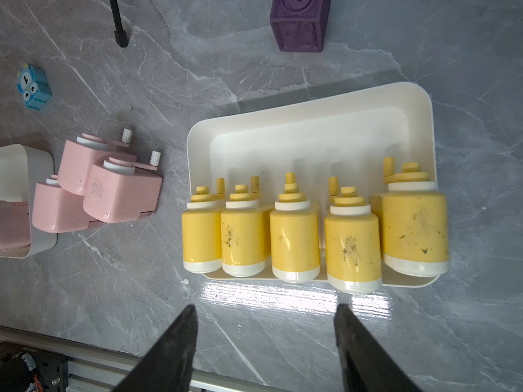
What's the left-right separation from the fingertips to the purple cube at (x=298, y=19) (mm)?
right: 31
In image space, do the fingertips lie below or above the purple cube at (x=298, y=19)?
below
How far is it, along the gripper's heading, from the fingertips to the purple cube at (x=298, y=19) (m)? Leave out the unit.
0.218
